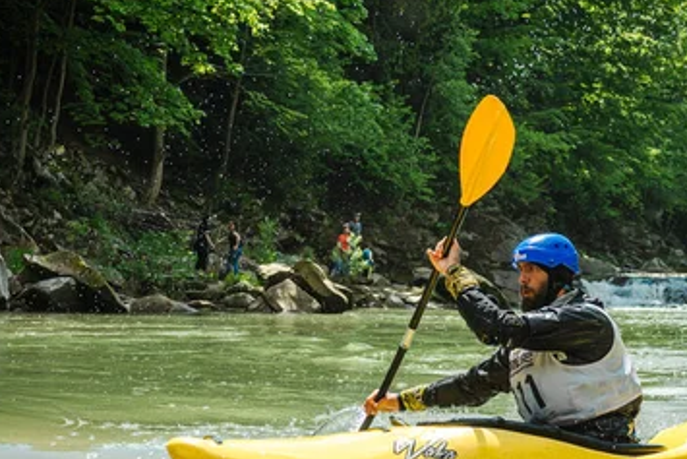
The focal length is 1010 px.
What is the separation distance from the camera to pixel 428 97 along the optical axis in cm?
2489

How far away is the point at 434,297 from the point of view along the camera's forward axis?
20.8 metres

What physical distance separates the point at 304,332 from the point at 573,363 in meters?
7.91

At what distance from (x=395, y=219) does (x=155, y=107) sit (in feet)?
29.2

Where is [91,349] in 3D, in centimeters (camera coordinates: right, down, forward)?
(-230, 111, 949)

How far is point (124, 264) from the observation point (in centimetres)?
1588

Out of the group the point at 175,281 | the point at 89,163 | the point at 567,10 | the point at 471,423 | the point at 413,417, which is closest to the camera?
the point at 471,423

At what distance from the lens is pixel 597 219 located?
1264 inches

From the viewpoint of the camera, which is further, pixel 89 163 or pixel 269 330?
pixel 89 163

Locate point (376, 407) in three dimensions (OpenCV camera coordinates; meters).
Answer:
(0.16, 0.87, 4.93)

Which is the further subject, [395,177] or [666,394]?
[395,177]

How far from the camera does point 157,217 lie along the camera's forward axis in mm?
18720

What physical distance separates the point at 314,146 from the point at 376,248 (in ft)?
11.3

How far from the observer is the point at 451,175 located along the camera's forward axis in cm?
2641

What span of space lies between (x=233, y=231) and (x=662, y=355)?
27.3 ft

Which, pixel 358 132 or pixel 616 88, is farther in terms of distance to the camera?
pixel 616 88

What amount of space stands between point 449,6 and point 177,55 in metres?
6.63

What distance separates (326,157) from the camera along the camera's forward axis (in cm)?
2401

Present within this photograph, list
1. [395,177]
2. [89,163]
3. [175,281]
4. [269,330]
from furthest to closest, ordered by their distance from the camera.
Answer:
[395,177] > [89,163] > [175,281] > [269,330]

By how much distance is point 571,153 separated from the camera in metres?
28.7

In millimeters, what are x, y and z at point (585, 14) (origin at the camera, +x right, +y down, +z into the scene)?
(6819, -6058, 28437)

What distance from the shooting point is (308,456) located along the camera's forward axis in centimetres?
413

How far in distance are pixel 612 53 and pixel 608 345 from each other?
2491 centimetres
